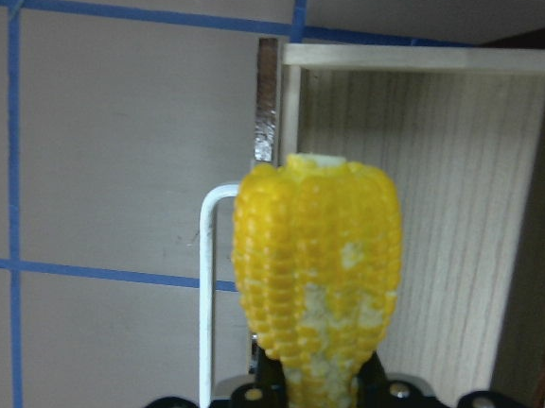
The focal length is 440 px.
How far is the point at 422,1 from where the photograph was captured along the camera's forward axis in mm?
367

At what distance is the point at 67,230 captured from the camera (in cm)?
43.3

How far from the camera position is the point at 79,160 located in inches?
16.28

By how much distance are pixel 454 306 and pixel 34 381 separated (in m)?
0.44

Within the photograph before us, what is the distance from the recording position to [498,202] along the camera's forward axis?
10.96 inches

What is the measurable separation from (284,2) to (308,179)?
303 millimetres

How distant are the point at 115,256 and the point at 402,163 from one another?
294 mm

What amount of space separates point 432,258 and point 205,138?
224 mm

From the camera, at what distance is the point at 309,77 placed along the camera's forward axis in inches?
10.50

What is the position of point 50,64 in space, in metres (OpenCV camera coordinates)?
(-0.195, -0.123, 0.391)

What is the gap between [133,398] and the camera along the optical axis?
1.557ft

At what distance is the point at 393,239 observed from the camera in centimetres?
12.2

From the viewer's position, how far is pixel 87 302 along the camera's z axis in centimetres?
45.0

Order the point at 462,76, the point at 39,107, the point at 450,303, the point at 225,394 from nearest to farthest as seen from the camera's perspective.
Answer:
the point at 225,394 < the point at 462,76 < the point at 450,303 < the point at 39,107

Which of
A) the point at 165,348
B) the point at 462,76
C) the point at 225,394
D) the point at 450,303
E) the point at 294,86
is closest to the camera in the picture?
the point at 225,394

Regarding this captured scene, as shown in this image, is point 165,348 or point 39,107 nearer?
point 39,107

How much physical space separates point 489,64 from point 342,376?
17.5 cm

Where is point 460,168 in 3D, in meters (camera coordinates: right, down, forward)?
(0.118, -0.022, 0.275)

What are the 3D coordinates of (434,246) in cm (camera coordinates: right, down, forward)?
(10.8, 2.9, 29.2)

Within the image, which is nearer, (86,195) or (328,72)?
(328,72)

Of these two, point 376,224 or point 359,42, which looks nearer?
point 376,224

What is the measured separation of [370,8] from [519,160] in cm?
18.5

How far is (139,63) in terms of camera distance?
0.39 metres
